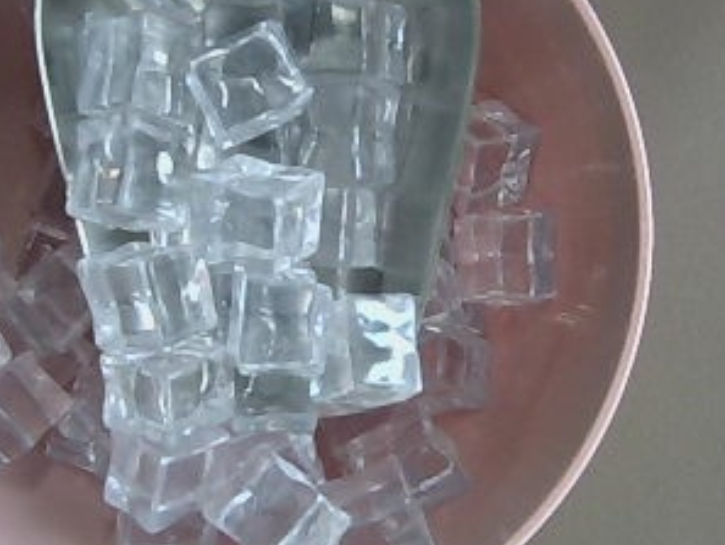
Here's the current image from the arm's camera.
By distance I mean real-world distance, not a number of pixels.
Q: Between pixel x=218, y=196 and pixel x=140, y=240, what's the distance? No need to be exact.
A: 2 centimetres
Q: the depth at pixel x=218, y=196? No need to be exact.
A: 25 centimetres
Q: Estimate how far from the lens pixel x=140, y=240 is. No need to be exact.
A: 26 centimetres
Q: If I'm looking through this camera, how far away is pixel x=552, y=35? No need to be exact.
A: 27 centimetres
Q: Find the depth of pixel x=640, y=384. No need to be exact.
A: 36 centimetres
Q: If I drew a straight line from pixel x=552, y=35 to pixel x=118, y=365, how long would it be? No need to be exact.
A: 13 centimetres
